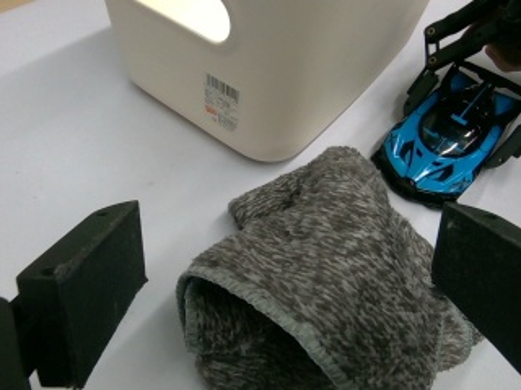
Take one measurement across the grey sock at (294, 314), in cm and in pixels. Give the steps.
Actual size ~ 13.3 cm
Endpoints: (197, 370), (425, 241)
Size in the image = sqrt((425 - 197)**2 + (370 - 241)**2) = 262 px
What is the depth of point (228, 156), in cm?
26.0
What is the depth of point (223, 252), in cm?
13.4
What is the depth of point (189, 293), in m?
0.137
